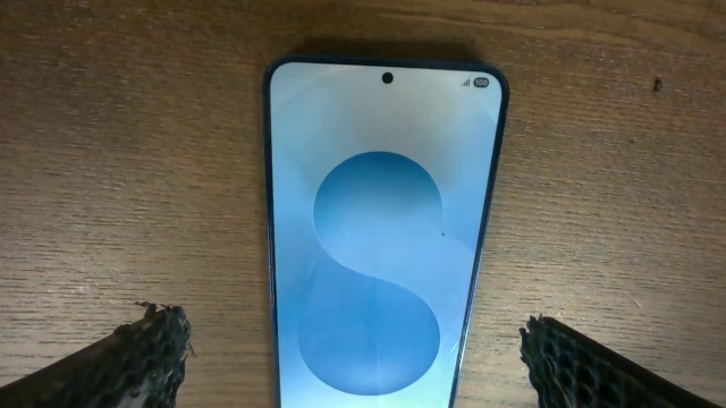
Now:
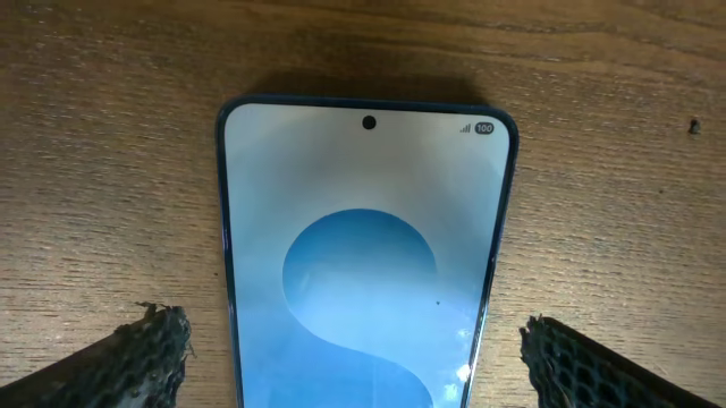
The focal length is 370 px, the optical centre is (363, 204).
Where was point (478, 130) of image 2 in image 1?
[476, 84]
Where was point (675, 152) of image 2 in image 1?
[642, 107]
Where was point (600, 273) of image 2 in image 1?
[581, 214]
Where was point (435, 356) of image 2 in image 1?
[440, 282]
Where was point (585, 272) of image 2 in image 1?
[569, 213]
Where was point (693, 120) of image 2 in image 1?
[656, 79]
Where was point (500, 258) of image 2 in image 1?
[496, 200]
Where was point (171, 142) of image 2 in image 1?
[223, 97]
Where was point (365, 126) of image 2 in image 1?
[385, 81]
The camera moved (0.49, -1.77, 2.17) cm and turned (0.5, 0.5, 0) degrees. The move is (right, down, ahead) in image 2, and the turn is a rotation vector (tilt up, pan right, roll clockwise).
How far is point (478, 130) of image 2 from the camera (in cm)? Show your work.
In image 1: (476, 84)
Lens distortion: small
Corrected for the turn = (476, 84) rotated by (-0.5, -0.5, 0) degrees = (472, 88)
Disparity in y = 88 - 130 = -42 px
Pixels from centre = 88 - 204 = -116 px
Depth = (focal length × move down - pixels from centre × move ahead) / disparity = (370 × (-1.77) - (-116) × 2.17) / (-42) = (-654.9 - (-251.72)) / (-42) = -403.18 / (-42) = 9.6 cm
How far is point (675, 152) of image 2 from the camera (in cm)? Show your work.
In image 1: (642, 107)
Lens distortion: small
Corrected for the turn = (642, 107) rotated by (-0.5, -0.5, 0) degrees = (636, 111)
Disparity in y = 111 - 152 = -41 px
Pixels from centre = 111 - 204 = -93 px
Depth = (focal length × move down - pixels from centre × move ahead) / disparity = (370 × (-1.77) - (-93) × 2.17) / (-41) = (-654.9 - (-201.81)) / (-41) = -453.09 / (-41) = 11.1 cm
